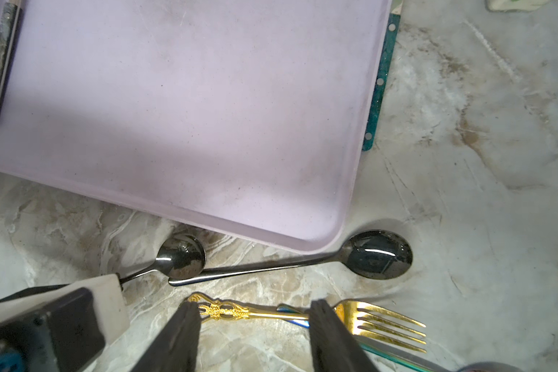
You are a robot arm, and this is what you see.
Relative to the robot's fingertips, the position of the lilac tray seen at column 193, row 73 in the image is higher.
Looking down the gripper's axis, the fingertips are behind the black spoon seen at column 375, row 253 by 9.2 cm.
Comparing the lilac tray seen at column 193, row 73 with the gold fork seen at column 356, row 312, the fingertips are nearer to the gold fork.
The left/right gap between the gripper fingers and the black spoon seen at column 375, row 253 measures 9.7 cm to the right.
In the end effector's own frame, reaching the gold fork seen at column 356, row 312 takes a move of 8.7 cm to the right, 10.9 cm down and 8.0 cm forward.
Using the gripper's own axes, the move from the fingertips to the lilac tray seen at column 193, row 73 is 6.2 cm to the left, 6.4 cm up and 18.7 cm forward.
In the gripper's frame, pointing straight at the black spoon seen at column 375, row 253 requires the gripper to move down.
